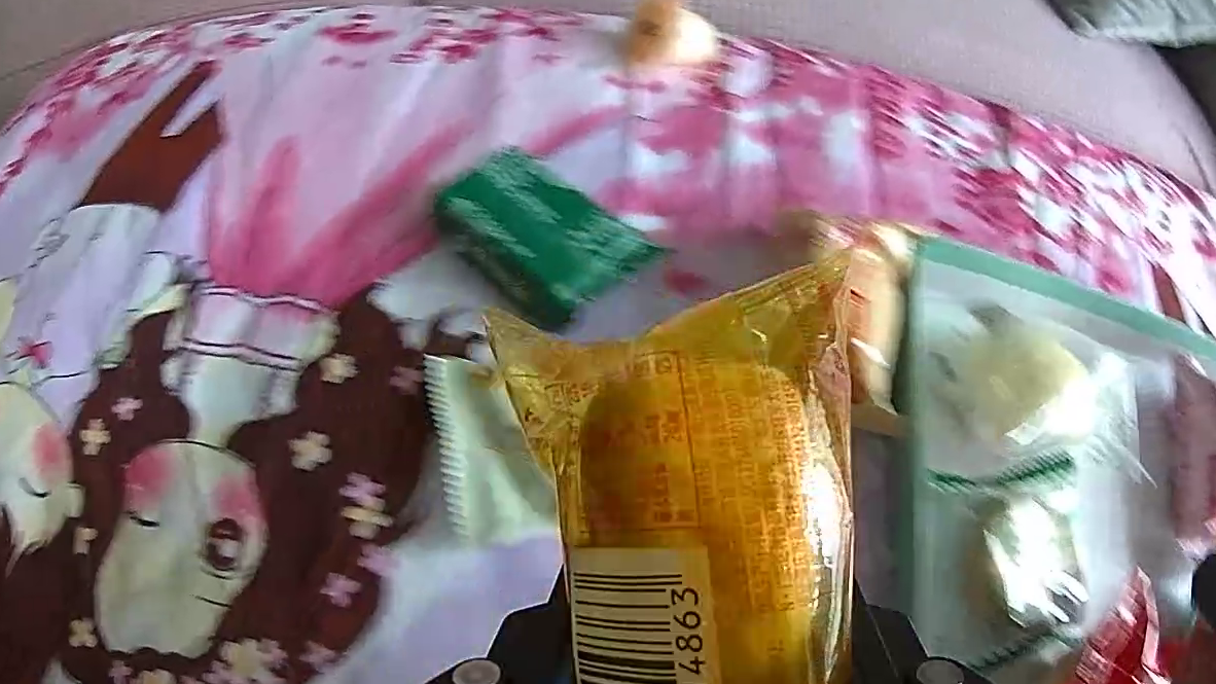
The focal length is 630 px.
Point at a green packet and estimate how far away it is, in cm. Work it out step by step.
Position in the image: (528, 229)
Edges: (490, 282), (581, 192)
Size in pixels = √((581 − 490)² + (282 − 192)²) = 128 px
Actual size ≈ 4.7 cm
Distance from the camera = focal length × actual size ÷ size in pixels = 630 × 4.7 ÷ 128 = 23.1 cm
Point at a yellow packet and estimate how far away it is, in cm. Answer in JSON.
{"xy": [693, 448], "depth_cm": 7.6}
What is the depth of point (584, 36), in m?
0.298
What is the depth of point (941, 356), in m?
0.220
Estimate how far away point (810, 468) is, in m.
0.080
